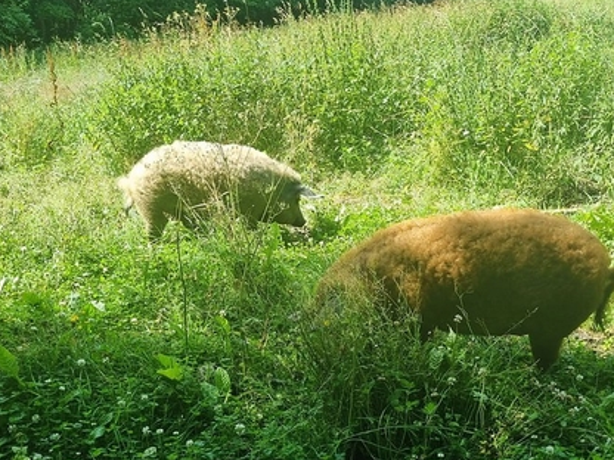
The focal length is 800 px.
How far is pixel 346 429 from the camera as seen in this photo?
3432 millimetres

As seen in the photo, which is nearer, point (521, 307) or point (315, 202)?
point (521, 307)

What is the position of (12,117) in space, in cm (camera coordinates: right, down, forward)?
(-362, -139, 1002)

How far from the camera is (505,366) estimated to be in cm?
397

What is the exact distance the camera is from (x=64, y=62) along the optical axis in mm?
13929

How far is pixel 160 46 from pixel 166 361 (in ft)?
21.9

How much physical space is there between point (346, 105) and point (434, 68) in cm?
106

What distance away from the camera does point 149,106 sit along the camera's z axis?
8481 mm

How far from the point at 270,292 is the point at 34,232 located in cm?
264

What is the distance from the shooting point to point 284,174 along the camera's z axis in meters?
6.66

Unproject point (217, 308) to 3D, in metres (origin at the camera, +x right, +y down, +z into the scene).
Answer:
(-0.54, 0.48, 4.84)

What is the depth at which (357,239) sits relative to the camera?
610 cm

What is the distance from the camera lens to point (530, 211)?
4140 mm

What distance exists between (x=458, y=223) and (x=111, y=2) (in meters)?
18.4

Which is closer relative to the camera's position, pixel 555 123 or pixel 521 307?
pixel 521 307

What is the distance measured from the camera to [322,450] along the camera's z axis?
339 centimetres

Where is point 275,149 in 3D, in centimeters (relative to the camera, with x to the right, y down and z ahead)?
(-33, -85, 848)

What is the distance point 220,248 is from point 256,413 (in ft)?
5.73

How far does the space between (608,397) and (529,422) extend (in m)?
0.42

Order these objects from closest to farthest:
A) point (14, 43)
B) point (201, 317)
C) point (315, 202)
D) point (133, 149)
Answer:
1. point (201, 317)
2. point (315, 202)
3. point (133, 149)
4. point (14, 43)

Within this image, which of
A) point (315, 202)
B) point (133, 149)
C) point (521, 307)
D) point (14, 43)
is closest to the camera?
point (521, 307)

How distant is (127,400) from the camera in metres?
3.74

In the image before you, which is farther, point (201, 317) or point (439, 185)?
point (439, 185)
